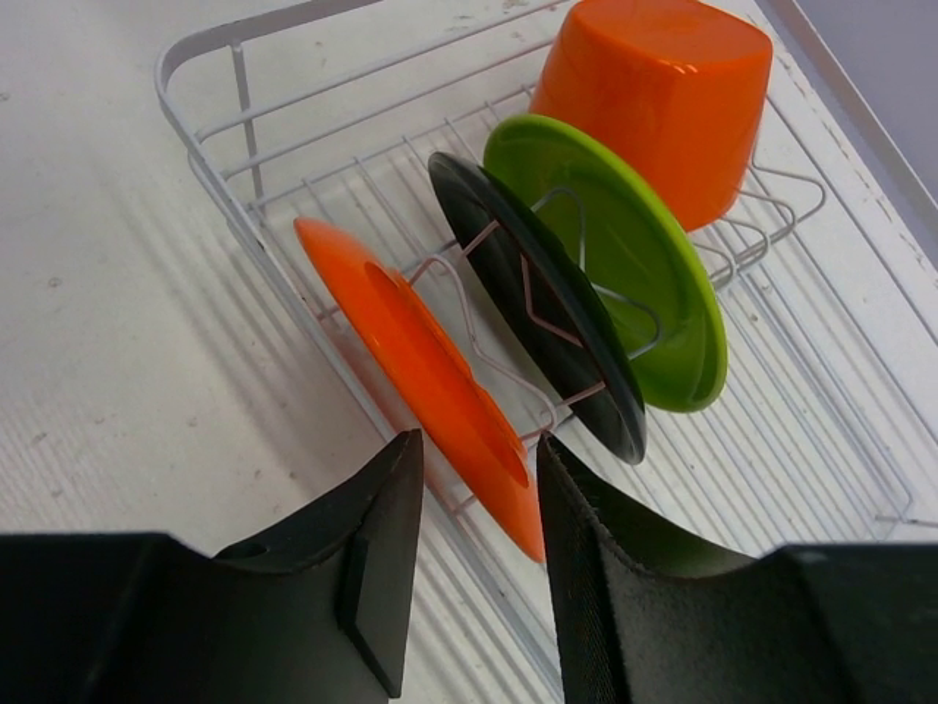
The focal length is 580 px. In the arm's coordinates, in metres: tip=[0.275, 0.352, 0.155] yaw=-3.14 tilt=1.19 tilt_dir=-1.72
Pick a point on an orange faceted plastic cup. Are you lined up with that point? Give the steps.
Orange faceted plastic cup: pixel (660, 96)
Spot straight below the gripper: (468, 433)
Offset right in the picture ~ 0.085 m
Offset up in the picture ~ 0.145 m
Picture right, in the arm's axes = (cos(yaw), sin(yaw)) = (cos(-3.14), sin(-3.14)) = (-1.000, -0.002)
Picture up, in the arm's axes = (-sin(yaw), cos(yaw)) = (0.002, -1.000)
Move = offset right * picture right + offset up * picture up = 0.085 * (-1.000, -0.002) + 0.145 * (0.002, -1.000) = (-0.085, -0.145) m
New position = tip + move = (0.275, 0.352) + (-0.085, -0.145) = (0.190, 0.207) m
Distance to move = sqrt((-0.085)**2 + (-0.145)**2) = 0.168 m
Lined up (within 0.02 m)? 0.168 >= 0.02, so no
